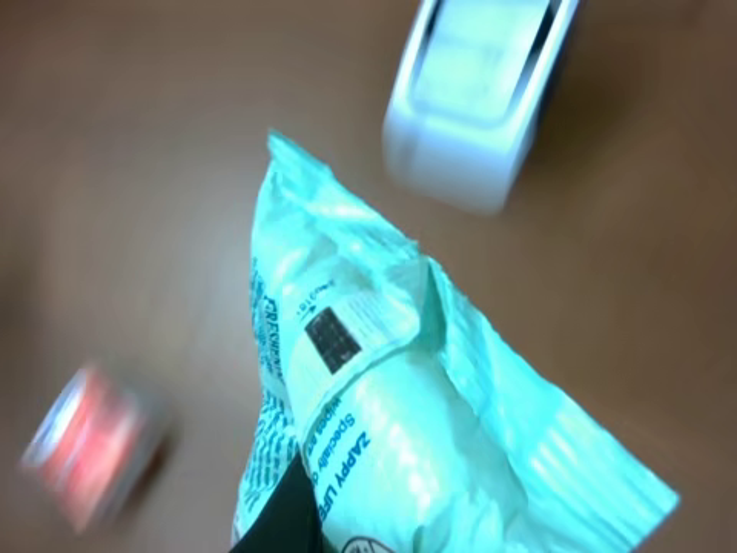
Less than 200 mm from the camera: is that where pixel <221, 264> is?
Nope.
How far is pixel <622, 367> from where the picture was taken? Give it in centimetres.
Pixel <622, 367> sits about 28.8 cm away.
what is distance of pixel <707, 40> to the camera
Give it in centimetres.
Roughly 35.3 cm from the viewpoint.
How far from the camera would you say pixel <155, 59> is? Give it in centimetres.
That's 47.4 cm.
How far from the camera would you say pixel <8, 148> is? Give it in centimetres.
Estimated at 47.3 cm.
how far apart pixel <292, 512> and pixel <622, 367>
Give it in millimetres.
Just about 276 mm.
